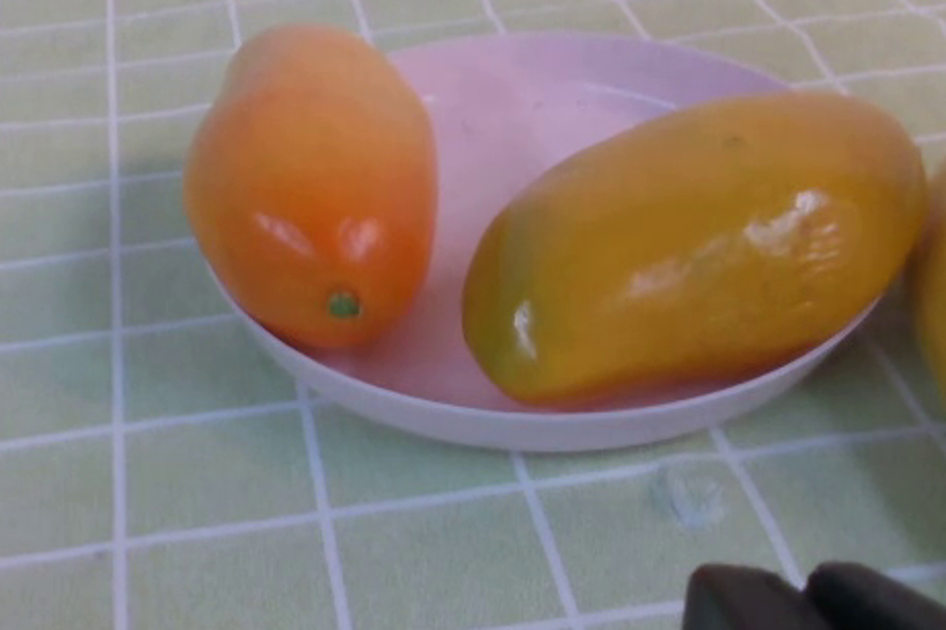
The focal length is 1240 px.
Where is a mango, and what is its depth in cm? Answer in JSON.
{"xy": [698, 247], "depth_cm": 26.9}
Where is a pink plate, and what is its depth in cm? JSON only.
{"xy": [516, 101], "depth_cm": 40.5}
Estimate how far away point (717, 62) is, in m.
0.381
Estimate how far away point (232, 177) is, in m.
0.291
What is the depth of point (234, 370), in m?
0.327
